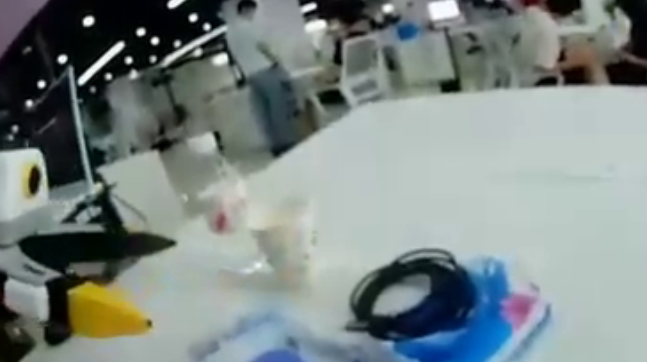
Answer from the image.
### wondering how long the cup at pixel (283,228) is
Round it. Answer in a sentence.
The span of the cup at pixel (283,228) along its longest direction is 9 centimetres.

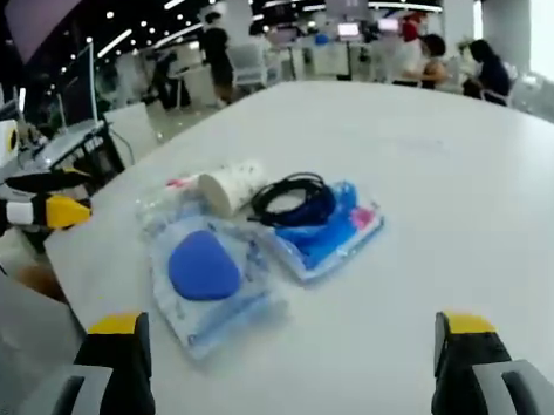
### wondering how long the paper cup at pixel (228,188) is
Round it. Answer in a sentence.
The span of the paper cup at pixel (228,188) along its longest direction is 9 centimetres.

